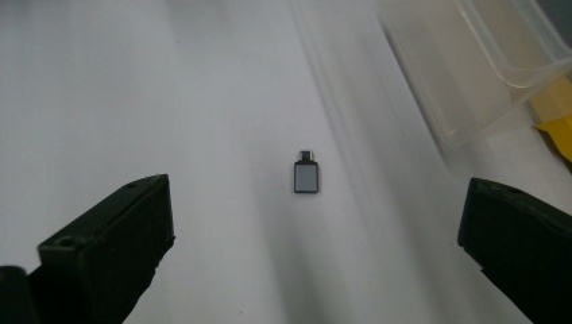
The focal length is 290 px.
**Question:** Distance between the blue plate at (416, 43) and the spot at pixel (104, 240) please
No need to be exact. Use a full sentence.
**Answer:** I can't spot any blue plate.

**Question:** Where in the image can you see the adapter?
**Answer:** (306, 177)

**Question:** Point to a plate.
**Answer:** I don't see any plate in this image.

**Question:** I'd like the distance from the camera to the spot at pixel (441, 292). No need to be exact. Use a full sentence.
**Answer:** The range from the camera to the spot at pixel (441, 292) is 164 mm.

**Question:** I want to know how far the spot at pixel (544, 274) is from the camera. No need to be exact. Use a full sentence.
**Answer:** The camera is separated from the spot at pixel (544, 274) by 62 mm.

